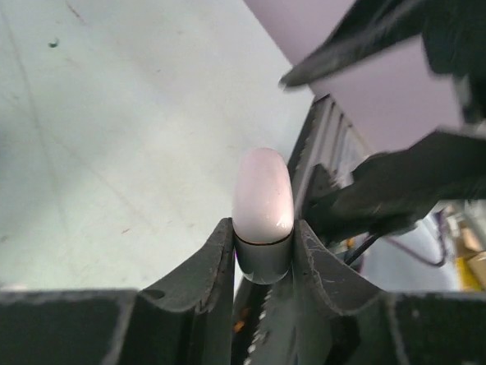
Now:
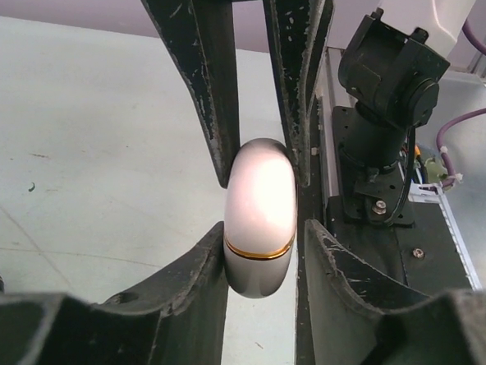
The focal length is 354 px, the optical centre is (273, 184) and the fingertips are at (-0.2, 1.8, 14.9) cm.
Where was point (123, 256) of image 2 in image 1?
[115, 187]
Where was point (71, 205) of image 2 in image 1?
[86, 94]
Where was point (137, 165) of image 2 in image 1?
[159, 98]
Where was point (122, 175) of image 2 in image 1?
[143, 98]
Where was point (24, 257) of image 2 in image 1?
[18, 119]
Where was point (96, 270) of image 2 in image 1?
[85, 183]
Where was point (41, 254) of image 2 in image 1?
[37, 128]
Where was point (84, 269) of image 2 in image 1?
[75, 175]
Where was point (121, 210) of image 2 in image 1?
[129, 135]
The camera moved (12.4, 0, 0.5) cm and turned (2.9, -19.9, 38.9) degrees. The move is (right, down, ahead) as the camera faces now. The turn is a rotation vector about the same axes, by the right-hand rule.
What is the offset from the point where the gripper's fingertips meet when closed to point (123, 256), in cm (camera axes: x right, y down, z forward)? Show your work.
Same point in image 1: (115, 187)
Lens distortion: small
Corrected for the turn = (115, 187) rotated by (-2.9, 19.9, -38.9) degrees = (277, 256)
Shift in x = 277 − 123 = 154 px
Pixels from centre = 277 − 273 = 4 px
Depth = (focal length × move right − pixels from centre × move ahead) / shift = (354 × 12.4 − 4 × 0.5) / 154 = (4389.6 − 2) / 154 = 4387.6 / 154 = 28.5 cm
Right of the camera ≈ -12.2 cm
Down from the camera ≈ 5.9 cm
Offset = (right, down, depth) − fingertips = (-12.2, 5.9, 28.5) − (-0.2, 1.8, 14.9) = (-12.0, 4.1, 13.6) cm
Is that point where the fingertips would close? no
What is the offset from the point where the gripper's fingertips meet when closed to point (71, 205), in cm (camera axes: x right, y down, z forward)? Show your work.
Same point in image 1: (86, 94)
Lens distortion: small
Corrected for the turn = (86, 94) rotated by (-2.9, 19.9, -38.9) degrees = (209, 204)
Shift in x = 209 − 71 = 138 px
Pixels from centre = 209 − 273 = -64 px
Depth = (focal length × move right − pixels from centre × move ahead) / shift = (354 × 12.4 − (-64) × 0.5) / 138 = (4389.6 − (-32)) / 138 = 4421.6 / 138 = 32.0 cm
Right of the camera = (x − centre x) × depth / focal length = (71 − 273) × 32.0 / 354 = -18.3 cm
Down from the camera = (y − centre y) × depth / focal length = (205 − 184) × 32.0 / 354 = 1.9 cm
Offset = (right, down, depth) − fingertips = (-18.3, 1.9, 32.0) − (-0.2, 1.8, 14.9) = (-18.1, 0.1, 17.1) cm
Is that point where the fingertips would close? no
